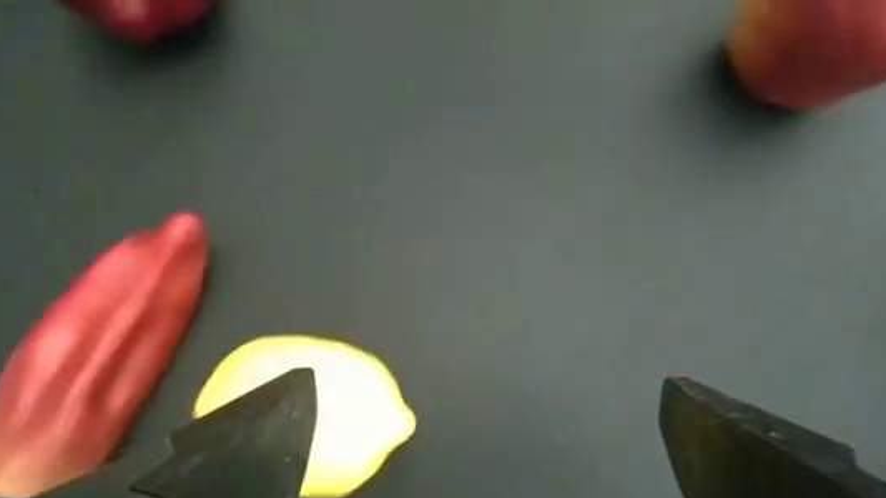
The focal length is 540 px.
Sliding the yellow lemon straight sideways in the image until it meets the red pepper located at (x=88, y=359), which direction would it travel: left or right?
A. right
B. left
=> B. left
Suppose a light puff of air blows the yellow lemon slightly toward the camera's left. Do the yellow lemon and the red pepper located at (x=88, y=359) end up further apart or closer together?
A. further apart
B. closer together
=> B. closer together
